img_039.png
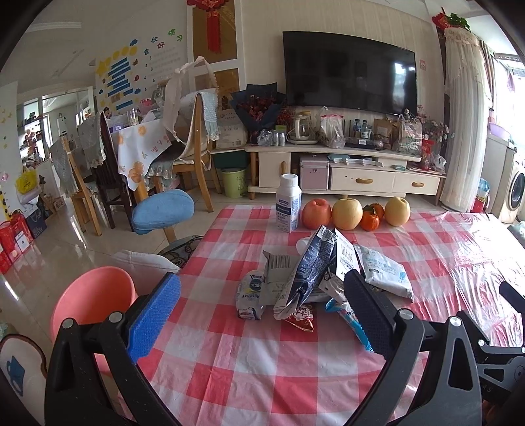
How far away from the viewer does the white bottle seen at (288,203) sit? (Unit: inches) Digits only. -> 17.6
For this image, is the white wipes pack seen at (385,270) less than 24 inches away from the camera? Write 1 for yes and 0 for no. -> 1
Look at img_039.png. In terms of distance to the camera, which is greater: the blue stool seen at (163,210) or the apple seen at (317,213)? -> blue stool
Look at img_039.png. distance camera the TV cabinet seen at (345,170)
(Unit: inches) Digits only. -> 55.5
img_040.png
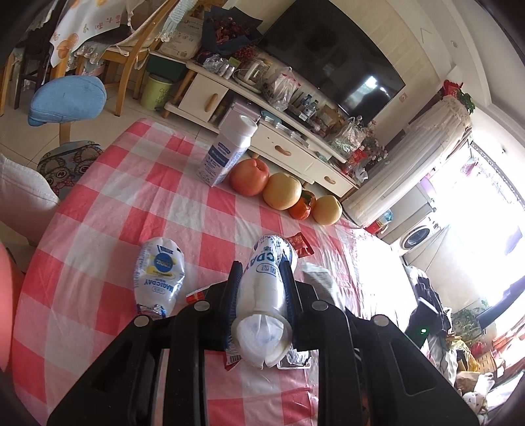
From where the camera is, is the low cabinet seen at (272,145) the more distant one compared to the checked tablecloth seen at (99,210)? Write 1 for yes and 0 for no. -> 1
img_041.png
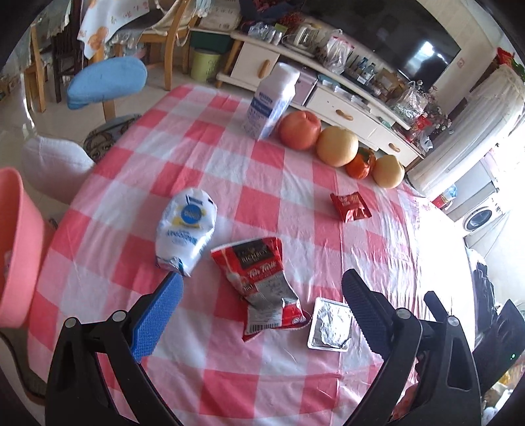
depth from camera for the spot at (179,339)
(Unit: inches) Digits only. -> 6.0
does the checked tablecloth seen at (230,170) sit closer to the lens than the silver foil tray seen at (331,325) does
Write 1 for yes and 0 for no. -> 0
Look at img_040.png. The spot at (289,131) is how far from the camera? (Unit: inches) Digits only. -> 56.5
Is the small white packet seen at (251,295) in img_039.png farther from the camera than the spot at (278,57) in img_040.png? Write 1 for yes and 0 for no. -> 0
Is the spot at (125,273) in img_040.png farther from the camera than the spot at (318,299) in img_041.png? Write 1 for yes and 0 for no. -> 0
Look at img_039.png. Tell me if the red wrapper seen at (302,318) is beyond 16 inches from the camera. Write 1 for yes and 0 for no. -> 0
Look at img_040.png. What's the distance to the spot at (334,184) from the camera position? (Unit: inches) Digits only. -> 69.9
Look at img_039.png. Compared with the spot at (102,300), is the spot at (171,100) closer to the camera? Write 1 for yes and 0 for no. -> 0
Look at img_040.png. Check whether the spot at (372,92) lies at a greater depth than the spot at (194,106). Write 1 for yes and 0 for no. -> 1
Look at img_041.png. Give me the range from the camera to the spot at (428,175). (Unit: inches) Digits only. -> 52.7
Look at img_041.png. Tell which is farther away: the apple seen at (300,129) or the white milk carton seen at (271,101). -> apple
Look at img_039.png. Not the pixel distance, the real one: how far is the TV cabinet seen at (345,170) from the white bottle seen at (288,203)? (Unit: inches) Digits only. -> 45.4
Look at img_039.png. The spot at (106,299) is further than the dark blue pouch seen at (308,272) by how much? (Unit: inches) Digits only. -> 2.6
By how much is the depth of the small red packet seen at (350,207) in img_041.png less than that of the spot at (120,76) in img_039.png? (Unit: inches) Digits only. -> 44.4
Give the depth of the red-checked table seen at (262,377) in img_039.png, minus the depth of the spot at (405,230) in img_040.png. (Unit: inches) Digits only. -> -74.5
